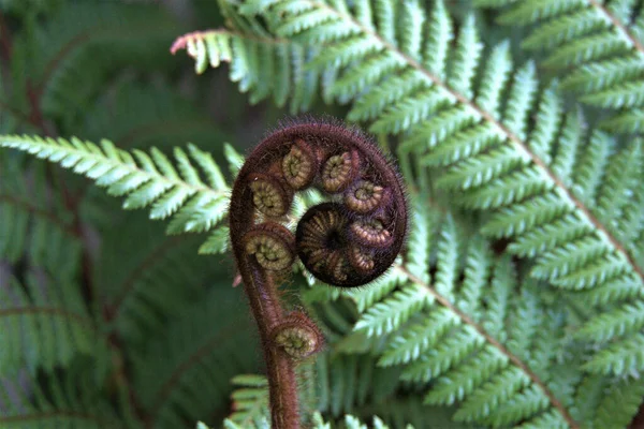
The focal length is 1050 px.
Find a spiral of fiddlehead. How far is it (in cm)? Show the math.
Position in the image: (297, 336)
Edge pixels: (275, 326), (321, 346)
Size in pixels = √((321 - 275)² + (346 - 326)²) = 50 px
Real size ≈ 1.7 cm
Distance from the camera = focal length × real size / size in pixels = 1050 × 1.7 / 50 = 35.7 cm
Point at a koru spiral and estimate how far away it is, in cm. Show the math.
Position in the image: (330, 225)
Edge pixels: (239, 174), (403, 236)
Size in pixels = √((403 - 239)² + (236 - 174)²) = 175 px
Real size ≈ 5.9 cm
Distance from the camera = focal length × real size / size in pixels = 1050 × 5.9 / 175 = 35.4 cm
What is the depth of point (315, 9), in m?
0.496
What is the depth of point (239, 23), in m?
0.509
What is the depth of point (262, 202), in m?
0.355
